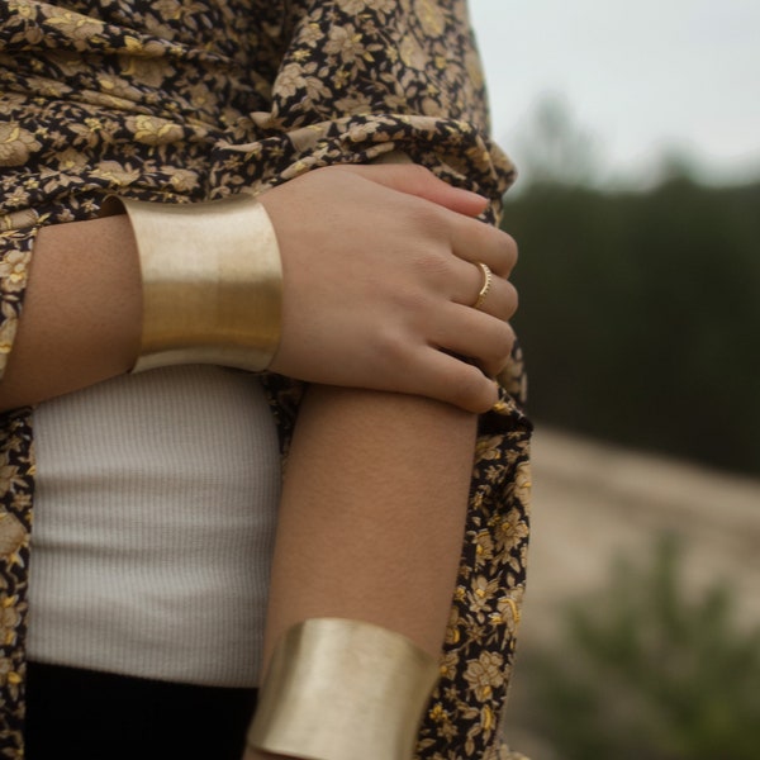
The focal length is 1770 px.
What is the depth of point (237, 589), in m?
0.69
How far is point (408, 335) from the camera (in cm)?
65.9
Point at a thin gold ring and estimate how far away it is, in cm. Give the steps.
Position in the image: (485, 285)
Opposite edges: (479, 308), (487, 264)
Span in the image = sqrt((487 - 479)^2 + (308 - 264)^2) = 45 px
True span ≈ 1.8 cm
Depth = focal length * true span / span in the image = 1770 * 1.8 / 45 = 70.8 cm
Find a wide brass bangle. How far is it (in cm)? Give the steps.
Position in the image: (208, 283)
Opposite edges: (191, 204), (224, 365)
Span in the image = sqrt((224 - 191)^2 + (365 - 204)^2) = 164 px
True span ≈ 6.0 cm
Depth = focal length * true span / span in the image = 1770 * 6.0 / 164 = 64.8 cm
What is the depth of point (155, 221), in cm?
64.1
